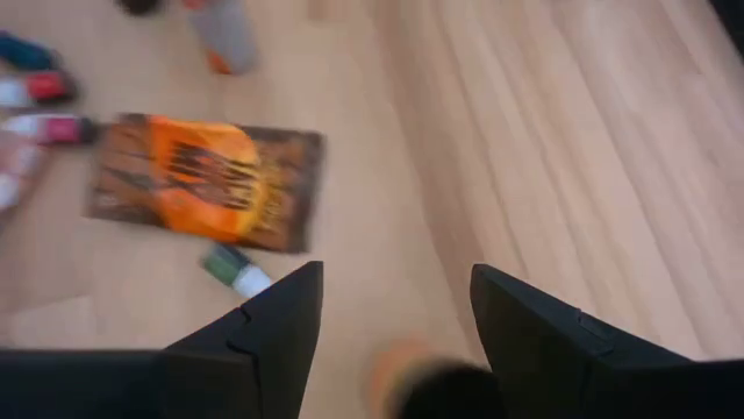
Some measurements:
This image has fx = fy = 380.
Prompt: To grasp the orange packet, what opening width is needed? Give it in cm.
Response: 7.1

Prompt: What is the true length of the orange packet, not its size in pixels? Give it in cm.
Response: 12.2

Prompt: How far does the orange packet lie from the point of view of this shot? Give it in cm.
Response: 22.4

